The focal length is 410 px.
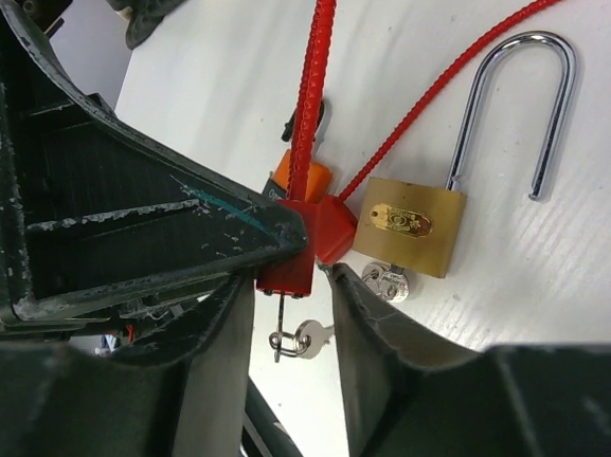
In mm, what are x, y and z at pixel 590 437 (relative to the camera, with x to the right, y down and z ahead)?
(21, 16, 31)

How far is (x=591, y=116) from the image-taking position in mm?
179

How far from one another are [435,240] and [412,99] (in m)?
0.089

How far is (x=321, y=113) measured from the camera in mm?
290

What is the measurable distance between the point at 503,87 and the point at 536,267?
9.1 centimetres

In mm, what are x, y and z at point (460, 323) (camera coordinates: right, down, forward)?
(78, 48, 211)

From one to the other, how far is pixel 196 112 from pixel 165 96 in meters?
0.087

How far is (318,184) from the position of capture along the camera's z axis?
272 millimetres

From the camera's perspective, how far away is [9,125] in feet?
0.376

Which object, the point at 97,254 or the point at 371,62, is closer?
the point at 97,254

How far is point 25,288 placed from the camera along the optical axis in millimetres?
105

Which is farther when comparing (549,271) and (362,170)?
(362,170)

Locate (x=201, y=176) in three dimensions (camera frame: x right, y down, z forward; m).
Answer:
(-0.033, -0.016, 0.129)

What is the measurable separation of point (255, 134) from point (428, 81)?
6.24 inches

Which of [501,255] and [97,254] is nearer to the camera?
[97,254]

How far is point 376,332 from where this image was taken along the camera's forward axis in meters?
0.085

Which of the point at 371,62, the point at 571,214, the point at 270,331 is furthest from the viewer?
the point at 270,331

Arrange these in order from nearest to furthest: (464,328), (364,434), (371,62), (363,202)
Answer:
(364,434)
(464,328)
(363,202)
(371,62)

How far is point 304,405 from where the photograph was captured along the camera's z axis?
280 millimetres

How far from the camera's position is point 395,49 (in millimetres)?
256

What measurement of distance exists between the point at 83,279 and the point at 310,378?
19.1 centimetres

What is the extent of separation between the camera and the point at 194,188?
130mm

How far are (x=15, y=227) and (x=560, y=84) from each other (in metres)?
0.218
